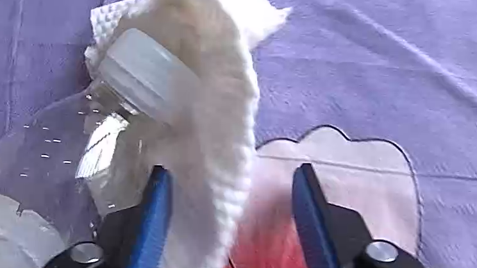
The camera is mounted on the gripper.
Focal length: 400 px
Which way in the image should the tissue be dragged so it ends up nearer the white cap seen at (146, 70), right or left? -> left
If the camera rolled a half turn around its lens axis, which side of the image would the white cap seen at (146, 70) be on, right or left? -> right
